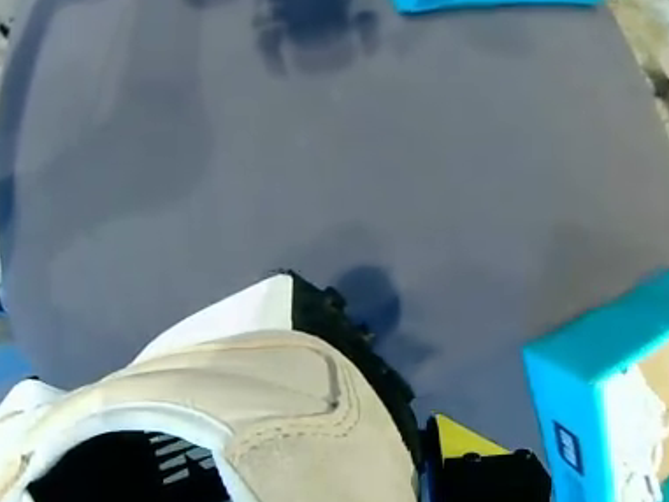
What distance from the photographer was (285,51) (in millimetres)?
372

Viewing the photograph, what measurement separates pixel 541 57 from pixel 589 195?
18.4cm

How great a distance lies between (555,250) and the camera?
35.2 cm

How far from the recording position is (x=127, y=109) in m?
0.380

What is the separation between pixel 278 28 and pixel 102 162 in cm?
25.7

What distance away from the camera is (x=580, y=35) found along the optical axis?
0.356 meters

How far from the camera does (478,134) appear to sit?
359 millimetres

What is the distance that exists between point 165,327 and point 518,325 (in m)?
0.382

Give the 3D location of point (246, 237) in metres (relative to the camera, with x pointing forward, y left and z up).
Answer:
(0.368, 0.089, 0.014)

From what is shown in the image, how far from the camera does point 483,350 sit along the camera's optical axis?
354 mm

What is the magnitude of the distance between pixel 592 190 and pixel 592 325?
162mm

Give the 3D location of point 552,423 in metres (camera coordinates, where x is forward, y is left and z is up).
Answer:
(0.307, -0.222, -0.182)

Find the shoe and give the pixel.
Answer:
(297, 466)

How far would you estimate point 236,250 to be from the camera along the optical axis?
1.207ft

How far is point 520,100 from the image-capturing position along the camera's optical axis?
14.10 inches

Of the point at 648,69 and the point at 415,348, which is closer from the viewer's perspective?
the point at 415,348

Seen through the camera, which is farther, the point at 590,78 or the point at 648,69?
the point at 648,69
